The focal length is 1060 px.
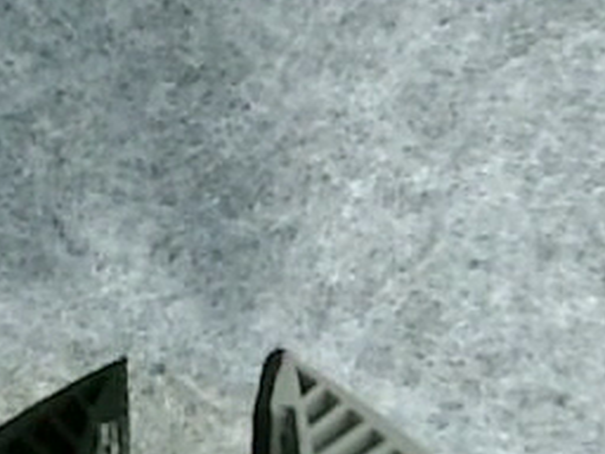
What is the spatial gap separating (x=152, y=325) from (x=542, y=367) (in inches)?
2.00

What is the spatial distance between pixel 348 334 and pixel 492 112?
3.3cm

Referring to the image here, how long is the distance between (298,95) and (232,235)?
1.9cm

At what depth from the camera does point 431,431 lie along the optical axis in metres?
0.142

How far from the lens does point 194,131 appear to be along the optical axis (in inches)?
5.06

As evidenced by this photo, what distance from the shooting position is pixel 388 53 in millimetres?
130

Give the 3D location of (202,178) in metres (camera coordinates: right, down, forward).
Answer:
(-0.012, -0.006, 0.130)

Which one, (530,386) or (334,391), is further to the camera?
(530,386)

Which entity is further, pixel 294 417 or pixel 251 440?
pixel 251 440

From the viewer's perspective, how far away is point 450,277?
138 millimetres

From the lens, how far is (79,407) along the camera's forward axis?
0.385 feet

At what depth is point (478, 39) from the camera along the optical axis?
13.1cm

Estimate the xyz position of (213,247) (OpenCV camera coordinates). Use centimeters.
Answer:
(-1.1, 0.2, 13.2)

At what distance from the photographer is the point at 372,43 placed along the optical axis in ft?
0.425

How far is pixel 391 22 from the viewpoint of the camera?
0.129 meters

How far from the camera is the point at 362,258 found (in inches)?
5.34

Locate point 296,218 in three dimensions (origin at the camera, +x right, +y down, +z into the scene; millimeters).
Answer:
(-1, -1, 133)

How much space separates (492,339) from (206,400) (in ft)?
0.123
